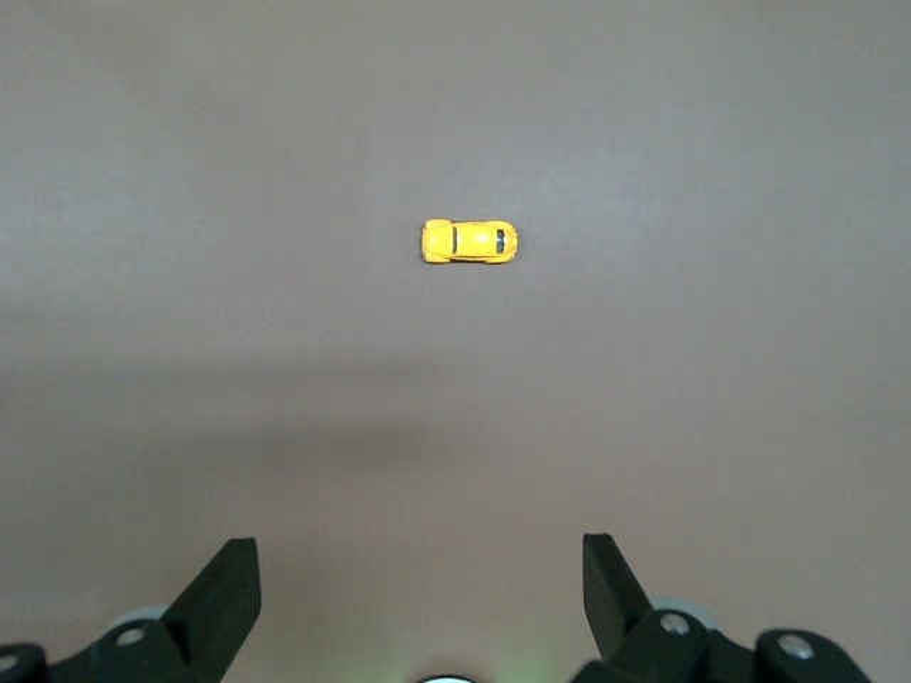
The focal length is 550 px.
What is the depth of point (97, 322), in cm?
63.9
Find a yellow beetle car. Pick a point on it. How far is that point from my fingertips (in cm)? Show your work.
Where the fingertips would meet: at (422, 544), depth: about 16.4 cm
Yellow beetle car: at (447, 241), depth: about 58.8 cm
Forward = object depth - fingertip depth = 58.8 - 16.4 = 42.4 cm
Right of the fingertips: about -0.1 cm
Down from the fingertips: about -16.9 cm
Total distance = sqrt(forward^2 + right^2 + down^2) = sqrt(42.4^2 + (-0.1)^2 + (-16.9)^2) = 45.6 cm
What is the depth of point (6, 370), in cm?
64.9
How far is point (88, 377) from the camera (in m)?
0.65
